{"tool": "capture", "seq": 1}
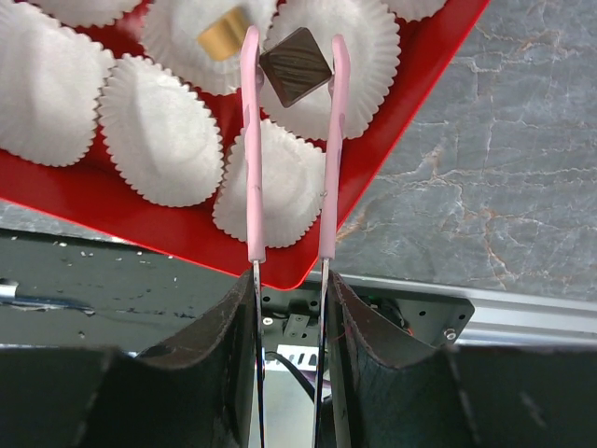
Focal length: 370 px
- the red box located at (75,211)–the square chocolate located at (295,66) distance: 135 mm.
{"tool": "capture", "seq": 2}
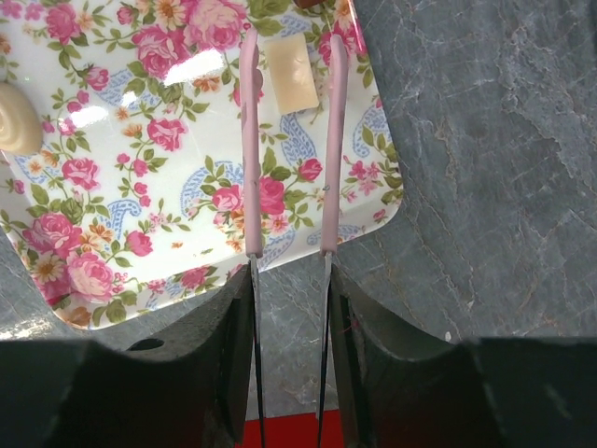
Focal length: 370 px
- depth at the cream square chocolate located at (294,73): 188 mm.
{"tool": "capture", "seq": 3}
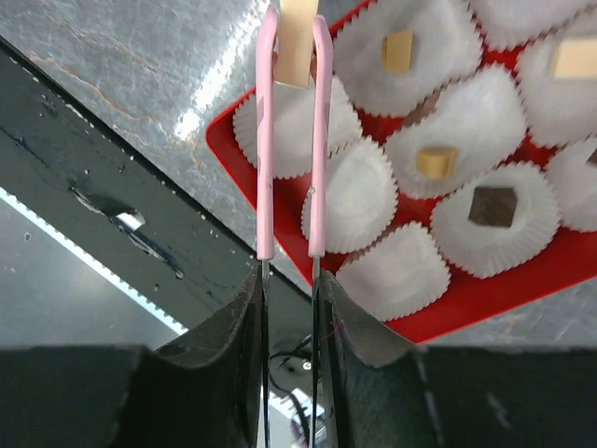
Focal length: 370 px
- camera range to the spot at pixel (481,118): 241 mm.
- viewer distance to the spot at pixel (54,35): 275 mm.
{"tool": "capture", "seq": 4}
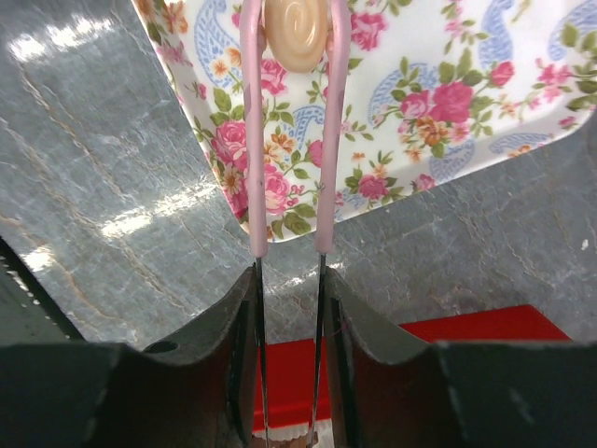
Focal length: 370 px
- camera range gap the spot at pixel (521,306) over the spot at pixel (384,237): 39 mm.
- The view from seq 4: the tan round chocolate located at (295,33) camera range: 127 mm.
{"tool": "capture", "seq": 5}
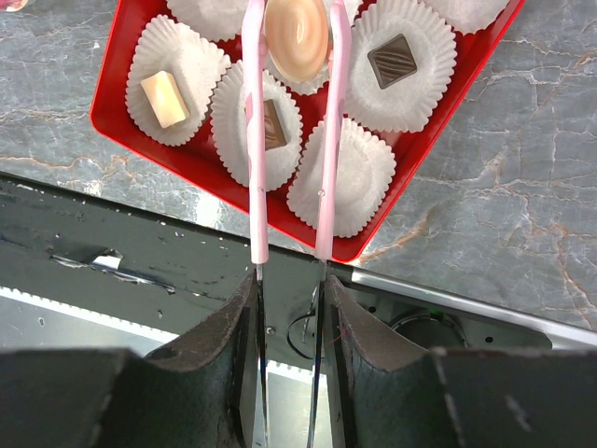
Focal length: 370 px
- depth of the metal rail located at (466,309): 303 mm.
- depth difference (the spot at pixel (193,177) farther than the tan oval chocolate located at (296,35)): 108 mm.
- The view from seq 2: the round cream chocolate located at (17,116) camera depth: 183 mm.
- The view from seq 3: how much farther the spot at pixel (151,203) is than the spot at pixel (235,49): 62 mm.
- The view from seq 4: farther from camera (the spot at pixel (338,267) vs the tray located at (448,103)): The spot at pixel (338,267).
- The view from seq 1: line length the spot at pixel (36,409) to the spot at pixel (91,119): 192 mm.
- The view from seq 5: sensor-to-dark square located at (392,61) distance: 240 mm.
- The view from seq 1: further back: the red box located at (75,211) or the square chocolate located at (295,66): The red box.
